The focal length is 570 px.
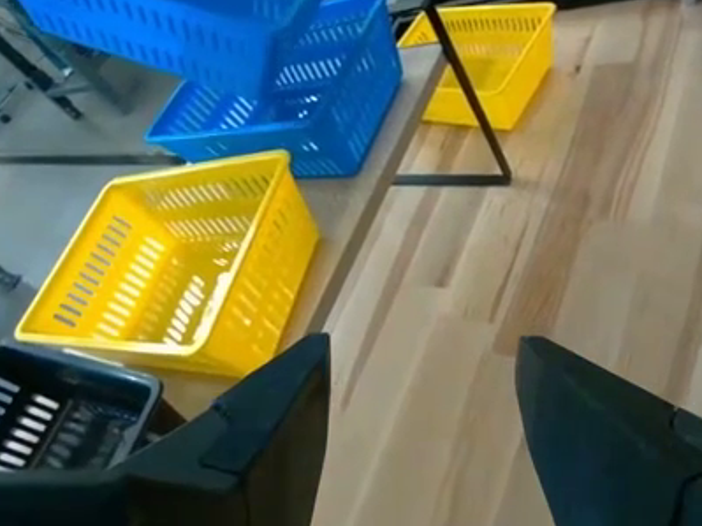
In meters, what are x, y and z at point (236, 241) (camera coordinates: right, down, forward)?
(-0.074, -0.014, 0.379)

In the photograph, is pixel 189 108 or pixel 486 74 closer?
pixel 189 108

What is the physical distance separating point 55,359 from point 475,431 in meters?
0.26

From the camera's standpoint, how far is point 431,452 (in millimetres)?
384

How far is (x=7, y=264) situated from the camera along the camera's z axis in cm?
294.8

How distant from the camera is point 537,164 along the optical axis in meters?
0.48

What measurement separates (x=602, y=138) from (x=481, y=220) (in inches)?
4.78

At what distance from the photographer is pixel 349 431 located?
0.43 m

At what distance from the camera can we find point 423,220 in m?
0.51

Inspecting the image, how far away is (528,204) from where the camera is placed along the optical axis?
461mm

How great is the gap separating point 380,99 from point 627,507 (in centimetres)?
31.6

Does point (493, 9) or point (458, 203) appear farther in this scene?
point (493, 9)

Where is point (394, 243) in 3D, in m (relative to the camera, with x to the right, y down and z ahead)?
(0.040, -0.017, 0.512)

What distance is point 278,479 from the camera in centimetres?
6.9

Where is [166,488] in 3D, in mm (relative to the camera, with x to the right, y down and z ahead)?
(-13, 16, 40)

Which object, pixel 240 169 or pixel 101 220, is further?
pixel 101 220

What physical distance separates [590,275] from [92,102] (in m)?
3.91

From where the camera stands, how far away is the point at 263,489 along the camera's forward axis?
63 mm

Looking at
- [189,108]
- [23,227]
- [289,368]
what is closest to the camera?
[289,368]

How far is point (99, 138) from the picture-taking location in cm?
331.3

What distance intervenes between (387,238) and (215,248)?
18.2cm

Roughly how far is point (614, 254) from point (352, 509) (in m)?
0.26

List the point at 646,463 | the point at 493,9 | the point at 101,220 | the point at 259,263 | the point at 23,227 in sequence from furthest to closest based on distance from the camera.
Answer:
the point at 23,227
the point at 493,9
the point at 101,220
the point at 259,263
the point at 646,463
